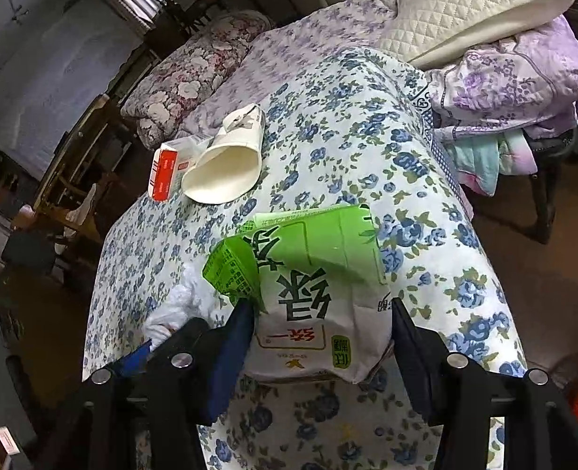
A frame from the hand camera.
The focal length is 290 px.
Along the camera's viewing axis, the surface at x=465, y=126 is thirty-two centimetres out.
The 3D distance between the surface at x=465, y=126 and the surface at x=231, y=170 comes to thirty-one centimetres.
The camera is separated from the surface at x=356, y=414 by eleven centimetres.
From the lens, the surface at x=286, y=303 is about eleven centimetres away.
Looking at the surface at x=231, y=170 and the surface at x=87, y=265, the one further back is the surface at x=87, y=265.
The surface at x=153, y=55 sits two hundred sixty-eight centimetres from the camera.
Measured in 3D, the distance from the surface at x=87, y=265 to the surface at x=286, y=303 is one hundred seventy-seven centimetres.
